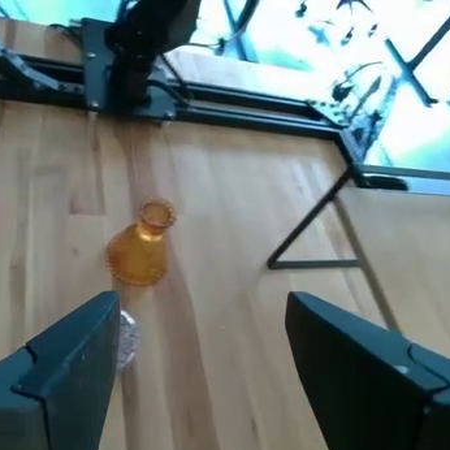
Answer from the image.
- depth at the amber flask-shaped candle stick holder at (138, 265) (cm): 45.1
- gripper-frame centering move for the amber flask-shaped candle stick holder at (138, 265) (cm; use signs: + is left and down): 4.6, 13.4
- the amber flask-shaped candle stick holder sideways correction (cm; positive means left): 4.6
